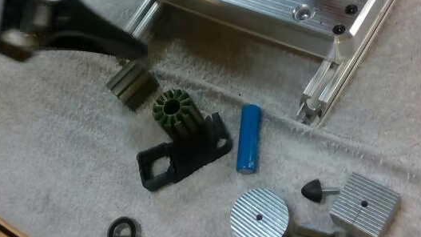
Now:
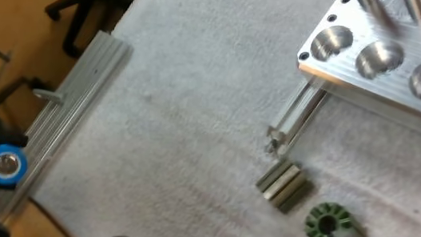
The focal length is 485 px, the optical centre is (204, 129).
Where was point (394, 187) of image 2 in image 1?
[223, 79]
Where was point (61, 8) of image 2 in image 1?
out of view
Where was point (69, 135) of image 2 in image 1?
out of view
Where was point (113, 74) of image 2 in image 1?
out of view
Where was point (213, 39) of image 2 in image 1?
out of view
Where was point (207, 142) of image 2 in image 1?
[59, 60]
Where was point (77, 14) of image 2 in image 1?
out of view
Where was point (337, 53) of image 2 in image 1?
out of view
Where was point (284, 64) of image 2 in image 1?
out of view
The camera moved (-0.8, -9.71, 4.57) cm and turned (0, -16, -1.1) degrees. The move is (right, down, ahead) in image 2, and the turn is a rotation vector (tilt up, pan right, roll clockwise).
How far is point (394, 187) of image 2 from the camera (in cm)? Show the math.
Match in image 1: (223, 79)
Lens distortion: small
Without the rotation = (223, 79) rotated by (0, 16, 1.1) degrees = (365, 78)
Shift in y = 78 - 187 = -109 px
Pixels from centre = 78 - 129 = -51 px
Depth = (focal length * move down - pixels from centre * move ahead) / shift = (485 * (-9.71) - (-51) * 4.57) / (-109) = (-4709.35 - (-233.07)) / (-109) = -4476.28 / (-109) = 41.1 cm
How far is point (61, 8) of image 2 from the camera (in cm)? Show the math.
Match in image 1: out of view, so can't triangulate
Estimated depth ≈ 202.8 cm
